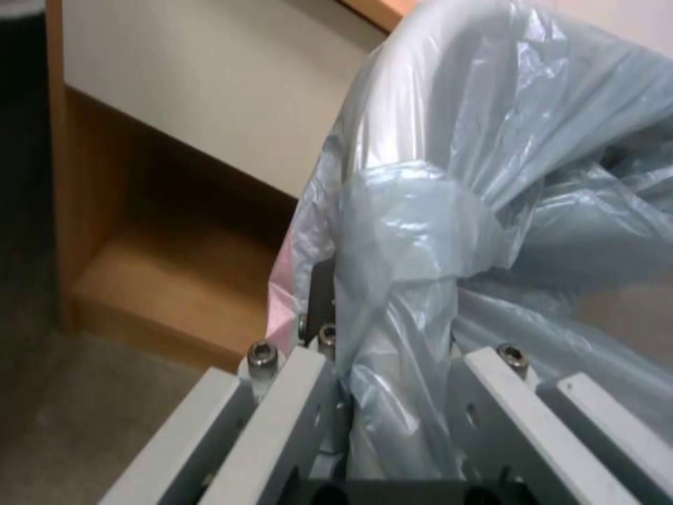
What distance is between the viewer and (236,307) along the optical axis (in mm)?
537

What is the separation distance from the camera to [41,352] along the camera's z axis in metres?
0.458

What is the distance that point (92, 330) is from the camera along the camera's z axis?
0.488m

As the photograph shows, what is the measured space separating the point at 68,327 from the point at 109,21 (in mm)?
350

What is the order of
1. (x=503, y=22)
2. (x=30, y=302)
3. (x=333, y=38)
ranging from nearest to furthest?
(x=503, y=22), (x=333, y=38), (x=30, y=302)

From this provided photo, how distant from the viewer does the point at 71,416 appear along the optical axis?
0.435 metres

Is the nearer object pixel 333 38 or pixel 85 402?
pixel 333 38

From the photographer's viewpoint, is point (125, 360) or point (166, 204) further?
point (166, 204)

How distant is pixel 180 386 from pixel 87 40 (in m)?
0.361

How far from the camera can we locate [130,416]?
463mm

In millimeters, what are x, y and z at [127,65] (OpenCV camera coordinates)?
(-180, -121, 292)

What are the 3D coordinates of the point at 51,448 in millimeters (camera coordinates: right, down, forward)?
(-344, 176, 409)

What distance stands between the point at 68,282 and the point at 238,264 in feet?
0.766

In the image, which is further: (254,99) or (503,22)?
(254,99)

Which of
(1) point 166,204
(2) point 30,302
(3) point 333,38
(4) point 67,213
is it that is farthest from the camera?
(1) point 166,204

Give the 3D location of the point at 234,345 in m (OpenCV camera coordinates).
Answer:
(-0.148, 0.100, 0.498)

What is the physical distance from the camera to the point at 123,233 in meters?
0.531

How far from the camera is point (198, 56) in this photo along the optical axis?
284mm

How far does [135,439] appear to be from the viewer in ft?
1.481

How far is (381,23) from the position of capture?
0.256 m

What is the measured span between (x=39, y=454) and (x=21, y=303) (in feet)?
0.563

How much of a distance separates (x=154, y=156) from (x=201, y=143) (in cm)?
36.1

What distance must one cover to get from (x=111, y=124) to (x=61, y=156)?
0.298ft
